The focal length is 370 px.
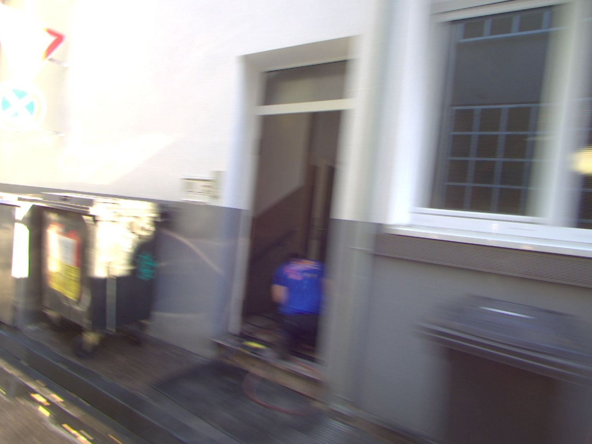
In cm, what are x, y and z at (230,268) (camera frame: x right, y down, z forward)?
(-62, 42, 344)

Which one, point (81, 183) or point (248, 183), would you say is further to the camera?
point (81, 183)

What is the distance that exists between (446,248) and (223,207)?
197 cm

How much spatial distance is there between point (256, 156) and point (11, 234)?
2467 millimetres

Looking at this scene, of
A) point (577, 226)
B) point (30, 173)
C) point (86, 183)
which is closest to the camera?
point (577, 226)

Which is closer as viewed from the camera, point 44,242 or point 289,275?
point 289,275

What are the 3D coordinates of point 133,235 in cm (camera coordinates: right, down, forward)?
(-144, 12, 325)

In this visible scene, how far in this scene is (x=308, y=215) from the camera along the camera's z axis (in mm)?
5334

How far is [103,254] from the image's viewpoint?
3062mm

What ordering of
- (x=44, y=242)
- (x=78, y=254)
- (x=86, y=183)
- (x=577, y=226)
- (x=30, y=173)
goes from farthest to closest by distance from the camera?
(x=30, y=173) > (x=86, y=183) > (x=44, y=242) > (x=78, y=254) > (x=577, y=226)

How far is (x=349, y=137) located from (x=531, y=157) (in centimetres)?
121

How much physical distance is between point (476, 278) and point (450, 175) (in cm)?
75

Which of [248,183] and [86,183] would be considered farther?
[86,183]

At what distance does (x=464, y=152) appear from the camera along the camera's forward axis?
8.43ft

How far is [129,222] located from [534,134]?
3.12m

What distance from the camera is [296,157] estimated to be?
195 inches

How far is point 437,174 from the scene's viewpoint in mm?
2669

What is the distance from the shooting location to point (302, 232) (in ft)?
16.0

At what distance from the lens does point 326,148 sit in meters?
6.11

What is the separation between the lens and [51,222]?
11.1ft

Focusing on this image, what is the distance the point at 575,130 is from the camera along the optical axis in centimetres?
224

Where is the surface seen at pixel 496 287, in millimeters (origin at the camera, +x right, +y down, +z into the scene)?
(1203, 379, 2173)

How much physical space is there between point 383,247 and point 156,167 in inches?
103
